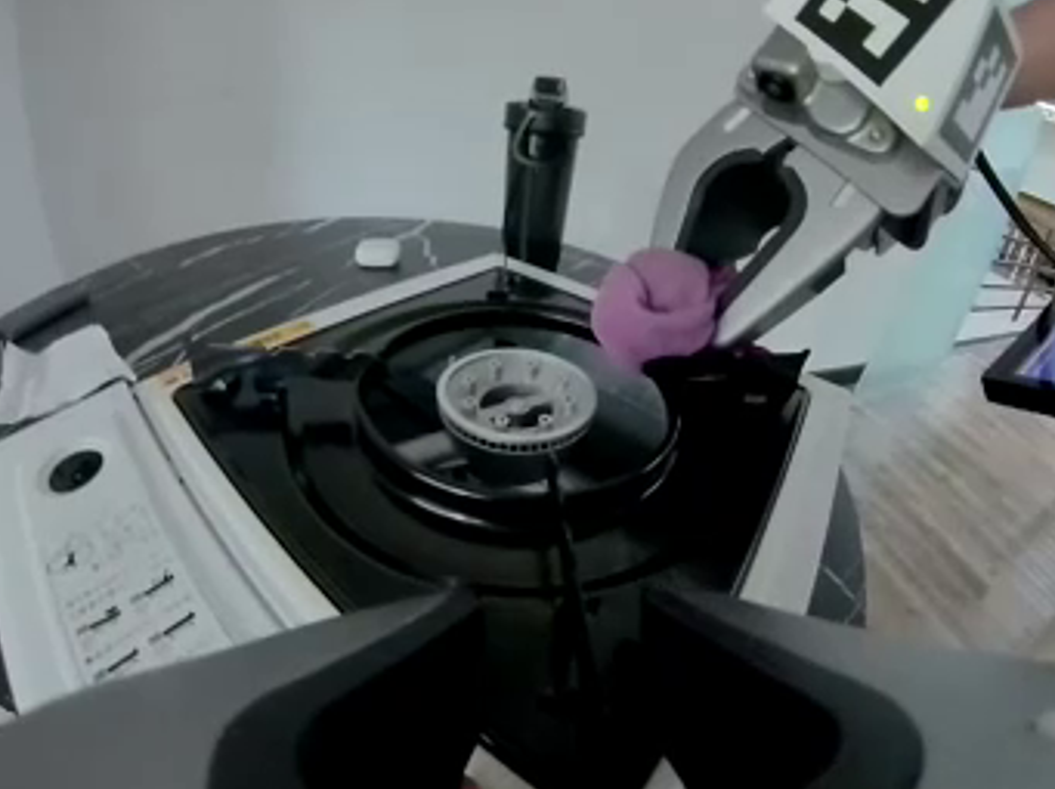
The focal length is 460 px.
Can you estimate how wide the cloth actually is? No need to be exact. -> About 2 inches.
Depth of the burner from the viewer? No need to be exact. -> About 8 inches.
Which one is more in the foreground, the black canister or the cloth? -> The cloth.
